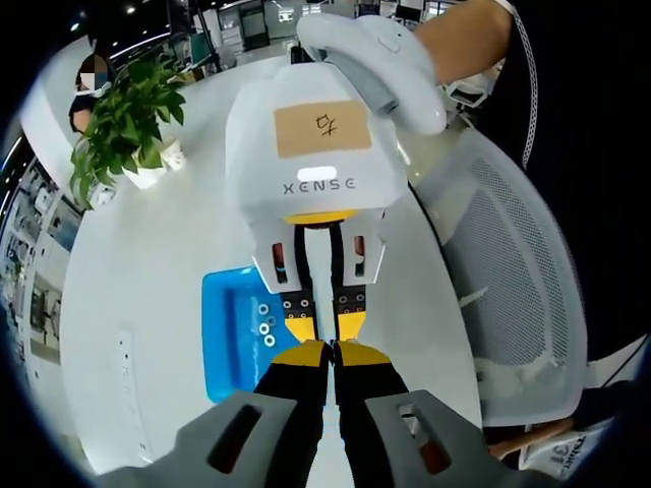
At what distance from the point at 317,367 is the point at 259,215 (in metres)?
0.065

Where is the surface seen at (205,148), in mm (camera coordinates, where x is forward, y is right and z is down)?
(471, -336, -260)

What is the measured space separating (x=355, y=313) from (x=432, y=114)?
0.131 metres

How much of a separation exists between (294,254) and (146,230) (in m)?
0.452

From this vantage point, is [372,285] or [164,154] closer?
[372,285]

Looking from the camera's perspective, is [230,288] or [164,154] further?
[164,154]

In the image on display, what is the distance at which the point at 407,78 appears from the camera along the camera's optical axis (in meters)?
0.048

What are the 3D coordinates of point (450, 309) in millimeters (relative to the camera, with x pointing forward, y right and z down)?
(262, 171, 92)

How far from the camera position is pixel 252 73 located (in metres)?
0.816

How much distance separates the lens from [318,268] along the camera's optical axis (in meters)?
0.302

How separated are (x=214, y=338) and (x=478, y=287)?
0.382m

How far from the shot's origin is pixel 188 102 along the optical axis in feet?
2.403

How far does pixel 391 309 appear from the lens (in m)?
0.270

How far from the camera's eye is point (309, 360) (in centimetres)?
8.6

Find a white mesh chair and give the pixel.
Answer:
(509,285)

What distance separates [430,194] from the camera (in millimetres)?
347

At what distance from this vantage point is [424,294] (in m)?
0.276

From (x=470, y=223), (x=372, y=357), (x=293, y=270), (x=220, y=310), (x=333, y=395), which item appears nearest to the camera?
(x=372, y=357)
